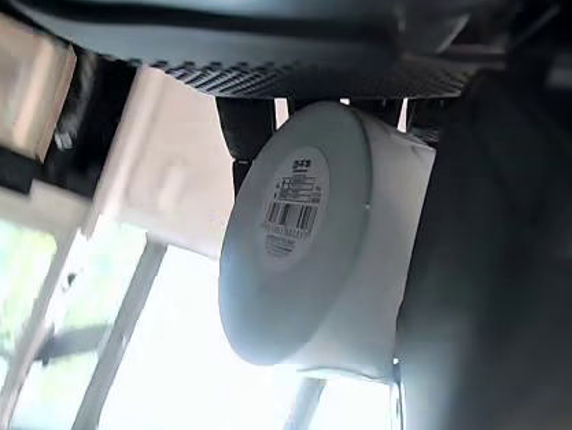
which one closer to camera, point [397, 186] or point [257, 193]?
Answer:
point [397, 186]
Is point [328, 232] less than 2.6 inches out from the lens? Write 1 for yes and 0 for no.
Answer:
0
What is the depth value of point [214, 76]? (in inches) Number only.
Answer:
3.3
Find out if point [419, 193] is farther than 2 inches from the camera
Write 1 for yes and 0 for no.
Answer:
1
